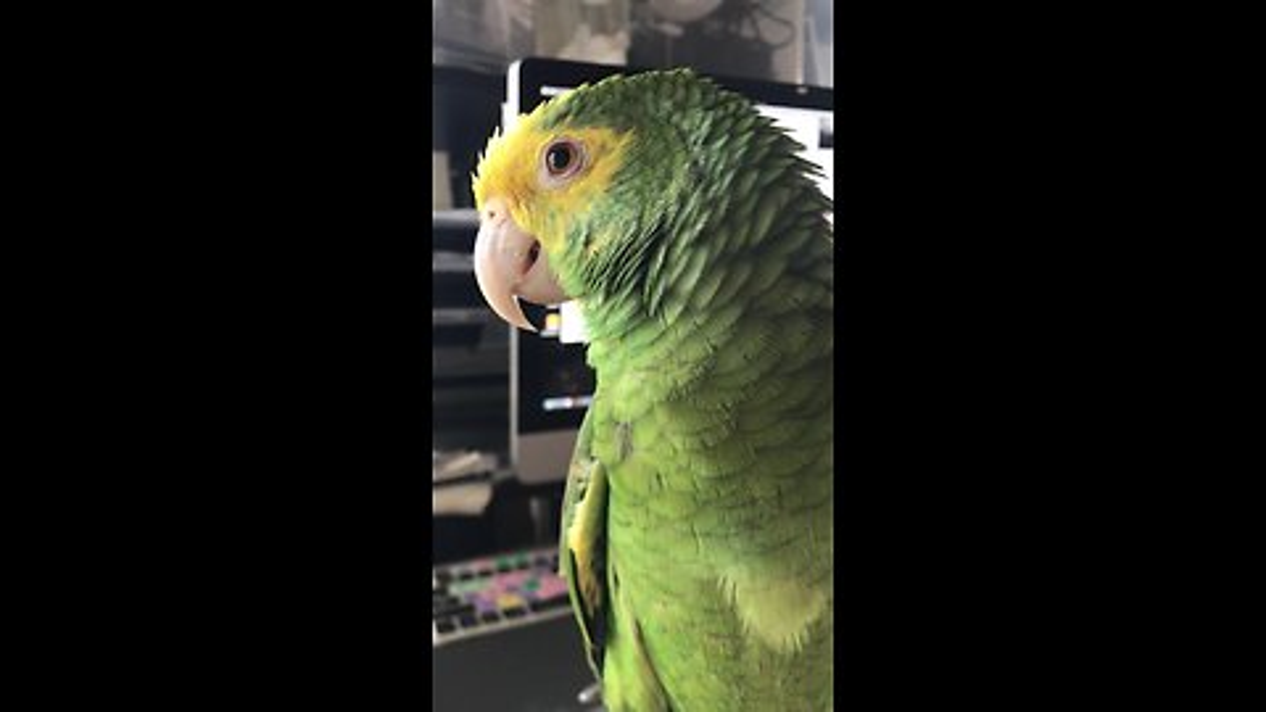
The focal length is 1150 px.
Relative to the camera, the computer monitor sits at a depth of 1.13 metres.
